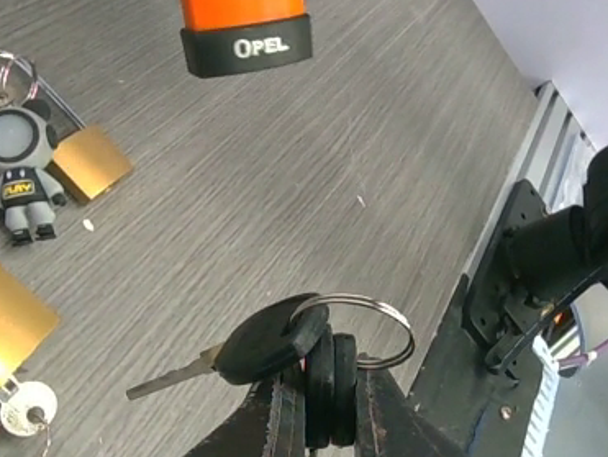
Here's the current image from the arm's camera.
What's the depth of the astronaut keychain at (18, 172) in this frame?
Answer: 10 in
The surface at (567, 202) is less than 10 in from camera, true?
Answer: no
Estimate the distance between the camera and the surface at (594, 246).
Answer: 17 in
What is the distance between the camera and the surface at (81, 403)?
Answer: 10 in
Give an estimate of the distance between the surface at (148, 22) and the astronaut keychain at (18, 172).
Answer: 5 in
